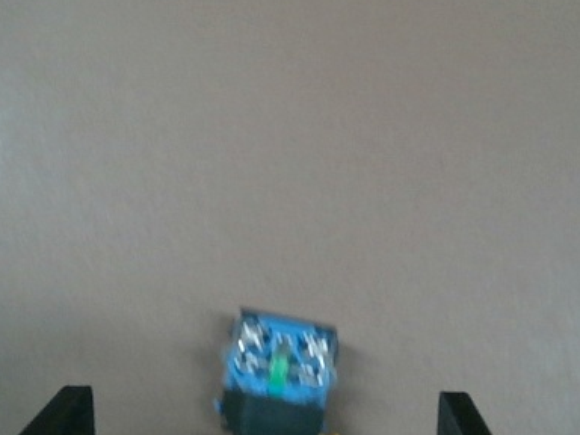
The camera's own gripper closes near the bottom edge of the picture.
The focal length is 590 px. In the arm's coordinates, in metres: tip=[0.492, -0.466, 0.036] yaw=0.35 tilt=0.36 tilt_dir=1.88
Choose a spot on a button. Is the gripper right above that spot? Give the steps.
Button: at (274, 419)
Where the gripper would land: (268, 422)
Gap right in the picture ≈ 0.001 m
Gap up in the picture ≈ 0.001 m
Picture right, in the arm's axes = (cos(yaw), sin(yaw)) = (cos(0.35), sin(0.35)) = (0.939, 0.343)
Picture up, in the arm's axes = (-sin(yaw), cos(yaw)) = (-0.343, 0.939)
Move = gap right · picture right + gap up · picture up = 0.001 · (0.939, 0.343) + 0.001 · (-0.343, 0.939) = (0.001, 0.001) m
Target = tip + move = (0.492, -0.466) + (0.001, 0.001) = (0.493, -0.465) m
Length of the move = √(0.001² + 0.001²) = 0.001 m
Lined up (within 0.02 m)? 0.001 < 0.02, so yes
